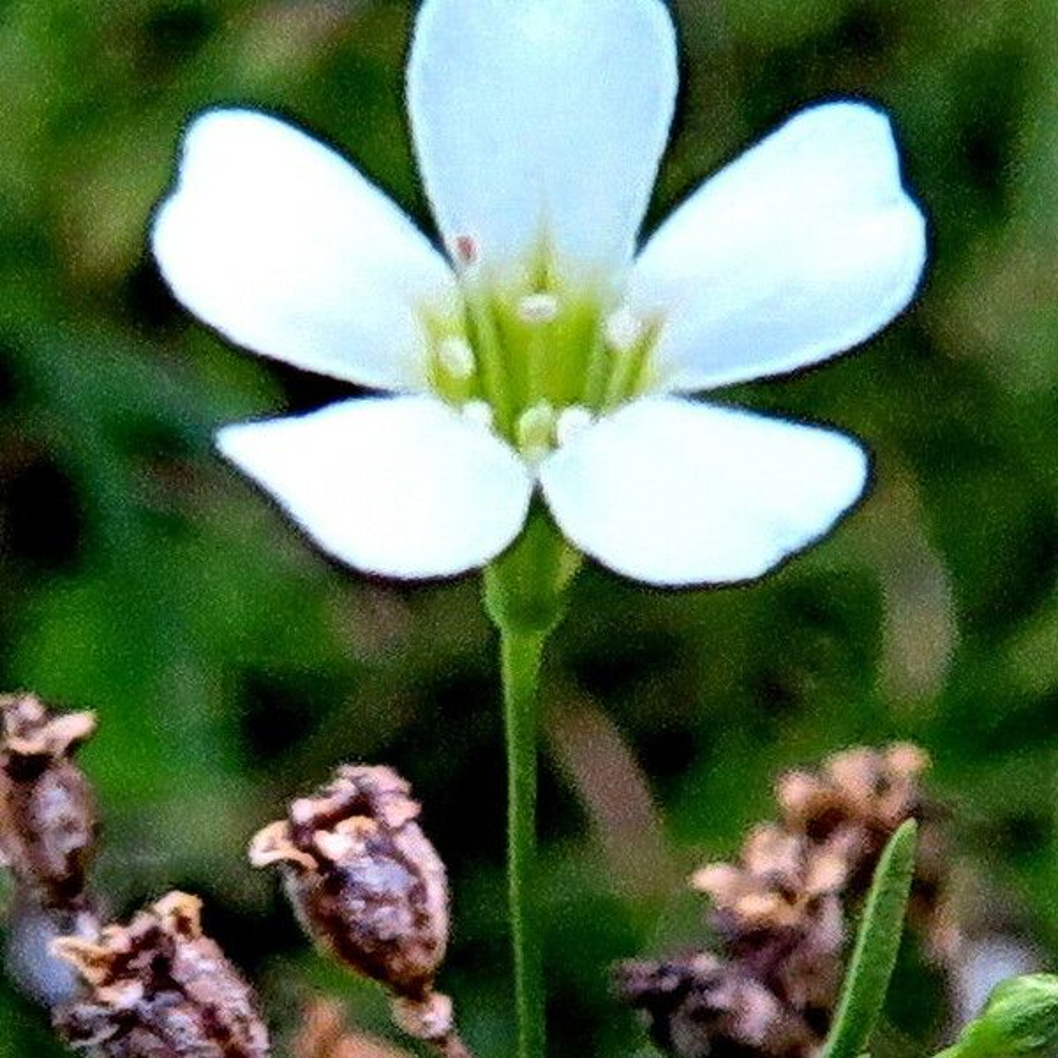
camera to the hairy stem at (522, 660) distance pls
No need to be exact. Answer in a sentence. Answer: The hairy stem at (522, 660) appears at a camera distance of 0.07 metres.
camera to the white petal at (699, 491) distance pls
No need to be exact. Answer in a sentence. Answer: The white petal at (699, 491) appears at a camera distance of 0.07 metres.
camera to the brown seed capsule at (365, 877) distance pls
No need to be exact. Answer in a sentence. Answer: The brown seed capsule at (365, 877) appears at a camera distance of 0.07 metres.
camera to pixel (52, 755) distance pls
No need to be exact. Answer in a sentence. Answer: Pixel (52, 755) appears at a camera distance of 0.07 metres.
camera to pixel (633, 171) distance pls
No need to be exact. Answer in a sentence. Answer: Pixel (633, 171) appears at a camera distance of 0.07 metres.
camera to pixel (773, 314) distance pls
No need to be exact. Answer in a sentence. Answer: Pixel (773, 314) appears at a camera distance of 0.07 metres.
